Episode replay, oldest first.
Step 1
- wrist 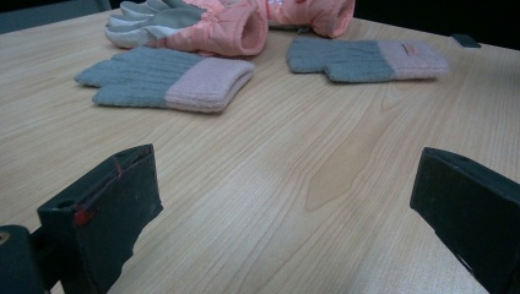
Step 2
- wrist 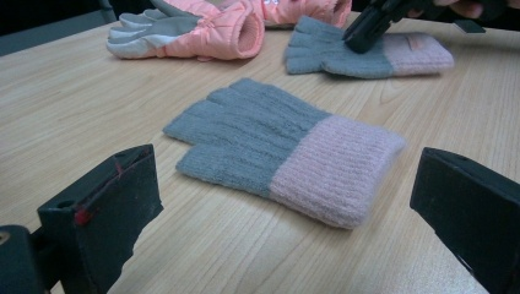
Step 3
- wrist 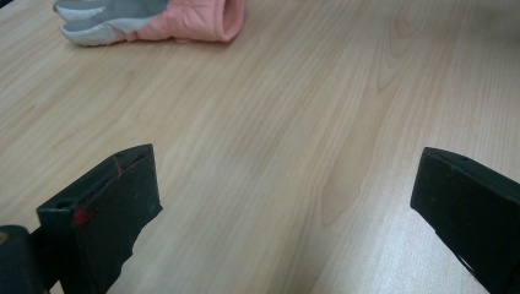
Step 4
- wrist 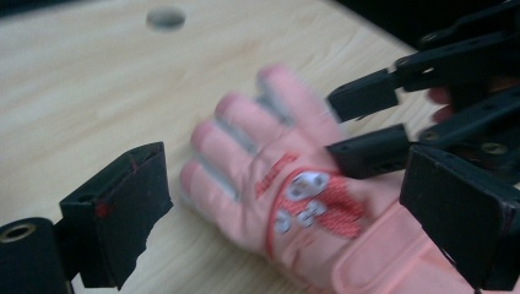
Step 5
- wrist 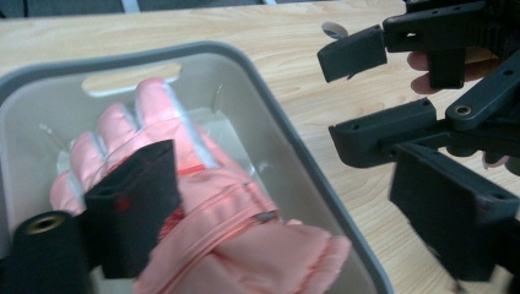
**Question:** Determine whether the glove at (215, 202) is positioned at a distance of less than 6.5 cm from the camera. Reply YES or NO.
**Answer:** NO.

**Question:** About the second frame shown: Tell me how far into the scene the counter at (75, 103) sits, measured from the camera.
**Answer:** About 25.6 cm.

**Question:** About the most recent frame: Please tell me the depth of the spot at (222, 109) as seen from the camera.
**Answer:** Approximately 31.0 cm.

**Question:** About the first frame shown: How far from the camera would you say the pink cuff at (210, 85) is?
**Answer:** It's roughly 22.1 cm from the lens.

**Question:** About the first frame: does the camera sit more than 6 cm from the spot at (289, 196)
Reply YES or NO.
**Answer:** YES.

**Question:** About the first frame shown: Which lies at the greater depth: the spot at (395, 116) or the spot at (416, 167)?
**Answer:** My answer is the spot at (395, 116).

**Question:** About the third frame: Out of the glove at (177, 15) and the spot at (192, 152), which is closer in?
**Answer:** That's the spot at (192, 152).

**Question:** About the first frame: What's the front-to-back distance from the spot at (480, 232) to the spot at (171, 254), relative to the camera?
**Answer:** 6.1 cm, approximately.

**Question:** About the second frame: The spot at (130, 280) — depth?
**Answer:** Somewhere near 12.4 cm.

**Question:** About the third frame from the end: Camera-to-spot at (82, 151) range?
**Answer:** Its depth is about 21.8 cm.

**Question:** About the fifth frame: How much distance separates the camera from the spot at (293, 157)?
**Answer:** It's 21.2 cm away.

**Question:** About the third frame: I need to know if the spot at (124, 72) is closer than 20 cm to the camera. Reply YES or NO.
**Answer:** NO.

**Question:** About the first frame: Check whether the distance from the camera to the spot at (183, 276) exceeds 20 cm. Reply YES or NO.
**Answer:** NO.

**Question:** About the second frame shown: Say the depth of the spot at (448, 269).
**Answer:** Roughly 11.8 cm.

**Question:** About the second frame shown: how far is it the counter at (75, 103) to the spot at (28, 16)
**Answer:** Approximately 144.6 cm.

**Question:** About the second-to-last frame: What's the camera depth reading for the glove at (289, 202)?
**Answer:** Estimated at 14.1 cm.

